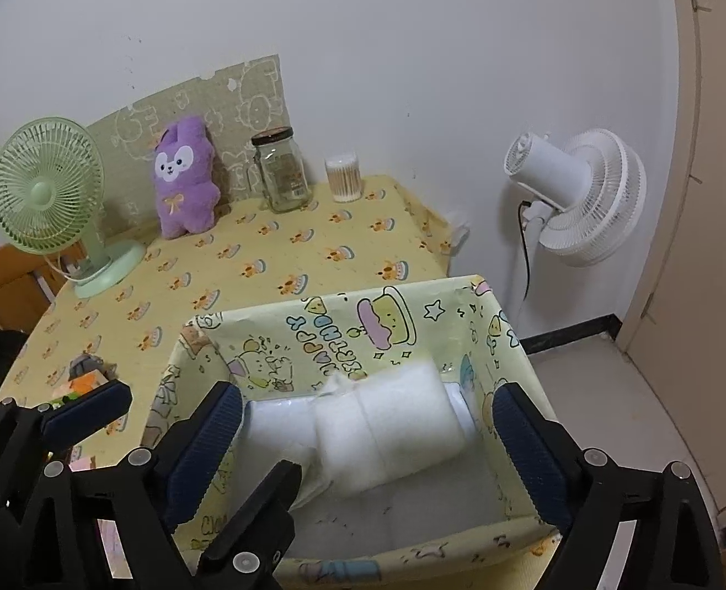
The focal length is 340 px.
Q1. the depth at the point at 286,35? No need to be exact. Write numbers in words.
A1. Forty-seven centimetres

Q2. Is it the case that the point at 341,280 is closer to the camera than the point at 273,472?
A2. Nope

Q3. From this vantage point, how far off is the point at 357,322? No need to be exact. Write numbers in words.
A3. Twenty-one centimetres

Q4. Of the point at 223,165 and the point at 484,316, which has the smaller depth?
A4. The point at 484,316

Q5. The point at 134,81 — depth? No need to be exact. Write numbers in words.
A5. Forty-six centimetres

